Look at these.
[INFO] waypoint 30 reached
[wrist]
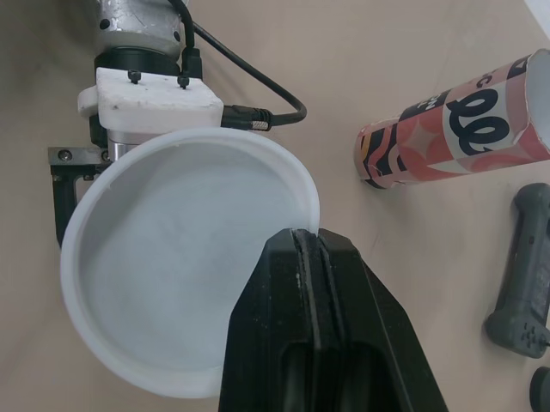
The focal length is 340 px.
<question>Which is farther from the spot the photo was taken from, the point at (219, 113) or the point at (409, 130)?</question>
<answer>the point at (409, 130)</answer>
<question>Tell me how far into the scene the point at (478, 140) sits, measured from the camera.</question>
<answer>227mm</answer>
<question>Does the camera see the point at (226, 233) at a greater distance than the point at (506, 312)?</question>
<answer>no</answer>
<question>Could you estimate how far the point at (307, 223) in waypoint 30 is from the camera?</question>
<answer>105mm</answer>
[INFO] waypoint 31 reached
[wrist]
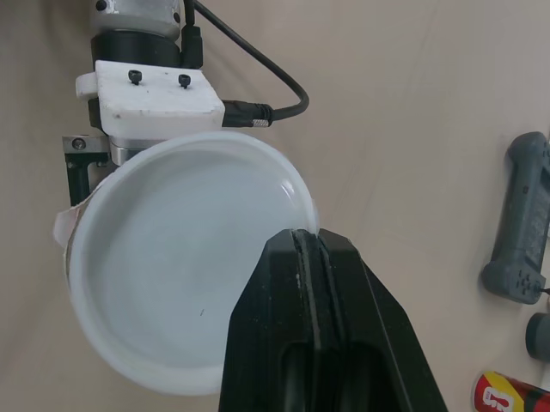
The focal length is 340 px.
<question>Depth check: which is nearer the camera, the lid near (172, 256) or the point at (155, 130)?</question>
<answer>the lid near (172, 256)</answer>
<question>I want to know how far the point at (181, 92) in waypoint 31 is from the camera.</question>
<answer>153mm</answer>
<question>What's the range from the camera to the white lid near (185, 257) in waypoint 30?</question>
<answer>105mm</answer>
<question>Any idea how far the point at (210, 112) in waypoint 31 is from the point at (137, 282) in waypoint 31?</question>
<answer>81mm</answer>
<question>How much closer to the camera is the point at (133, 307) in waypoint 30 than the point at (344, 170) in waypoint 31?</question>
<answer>233mm</answer>
